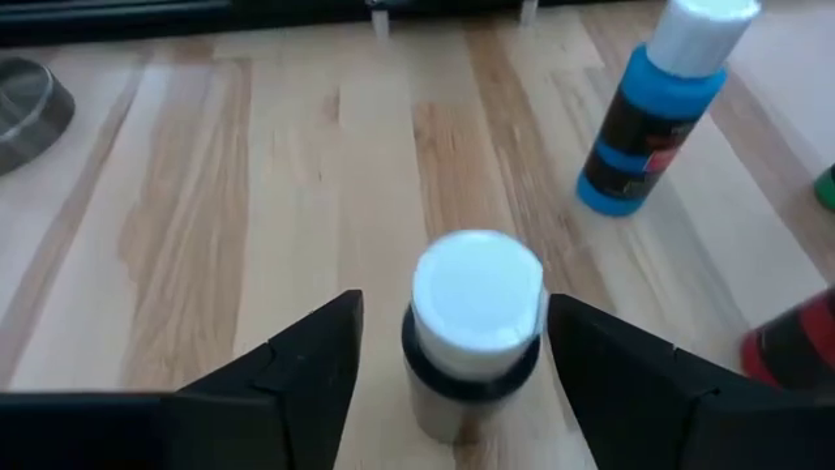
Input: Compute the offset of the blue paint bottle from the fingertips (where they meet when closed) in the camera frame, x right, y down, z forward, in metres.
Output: (0.081, -0.076, 0.042)
